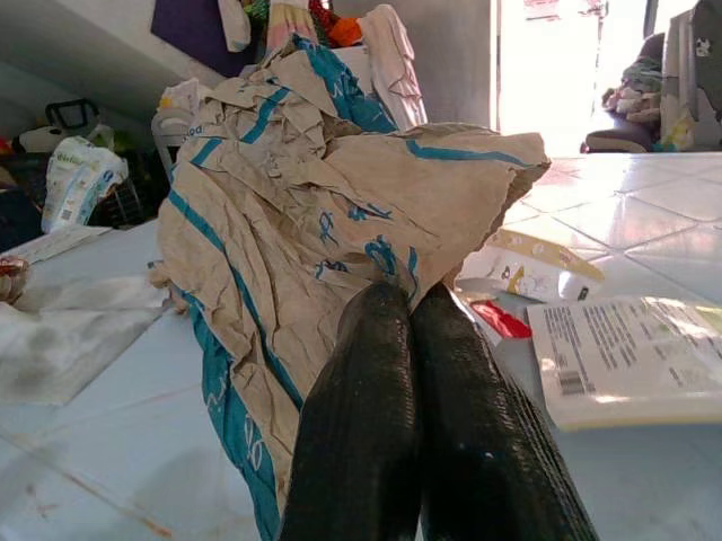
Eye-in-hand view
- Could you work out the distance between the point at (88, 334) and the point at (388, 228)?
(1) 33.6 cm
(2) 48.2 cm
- 1
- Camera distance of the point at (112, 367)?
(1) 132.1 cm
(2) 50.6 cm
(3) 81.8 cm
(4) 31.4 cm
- 4
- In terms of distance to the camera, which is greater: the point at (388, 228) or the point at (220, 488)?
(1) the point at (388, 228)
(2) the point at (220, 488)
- 2
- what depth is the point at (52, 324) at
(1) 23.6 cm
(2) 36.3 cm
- 2
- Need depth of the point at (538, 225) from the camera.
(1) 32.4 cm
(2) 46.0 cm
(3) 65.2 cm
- 2
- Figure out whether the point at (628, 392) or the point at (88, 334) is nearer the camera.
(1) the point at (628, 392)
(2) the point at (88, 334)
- 1
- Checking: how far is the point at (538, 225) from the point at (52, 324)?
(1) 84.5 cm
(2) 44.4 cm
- 2
